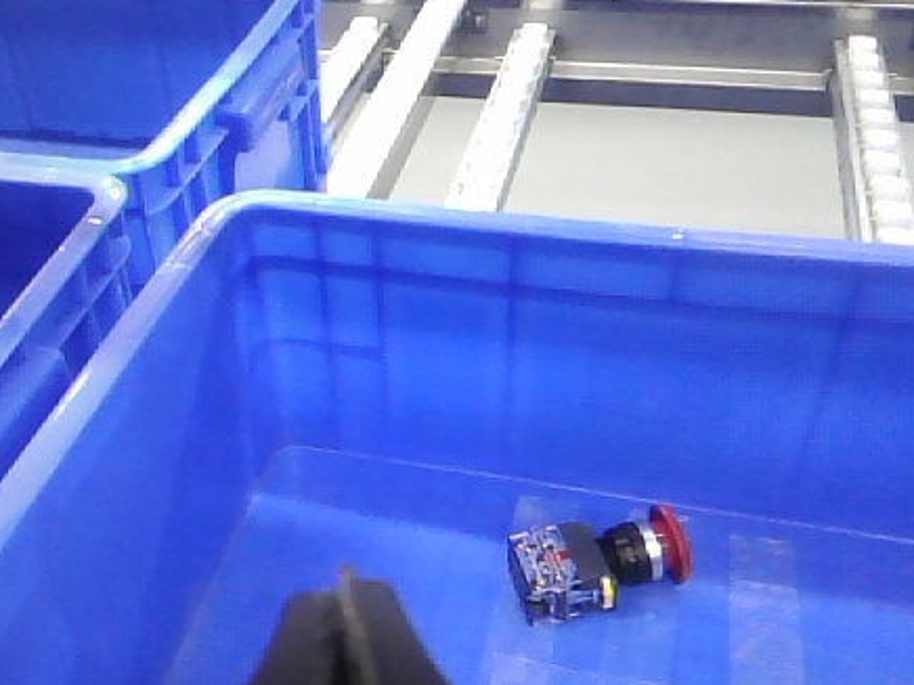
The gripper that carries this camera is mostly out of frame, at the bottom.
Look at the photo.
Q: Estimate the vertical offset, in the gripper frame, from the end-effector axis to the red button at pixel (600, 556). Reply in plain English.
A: The gripper's vertical error to the red button at pixel (600, 556), expressed in its own frame, is 171 mm down.
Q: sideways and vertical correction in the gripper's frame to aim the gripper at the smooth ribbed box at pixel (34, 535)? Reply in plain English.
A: In the gripper's own frame, pointing the fingers straight at the smooth ribbed box at pixel (34, 535) calls for a shift of 102 mm to the left and 102 mm down.
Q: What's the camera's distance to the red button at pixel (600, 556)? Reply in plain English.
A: In camera coordinates, the red button at pixel (600, 556) has a depth of 477 mm.
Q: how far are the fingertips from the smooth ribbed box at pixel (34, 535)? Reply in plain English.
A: The smooth ribbed box at pixel (34, 535) is located 258 mm from the end effector's fingertips.
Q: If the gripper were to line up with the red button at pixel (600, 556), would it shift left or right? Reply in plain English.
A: To grasp the red button at pixel (600, 556), the jaws have to slide right.
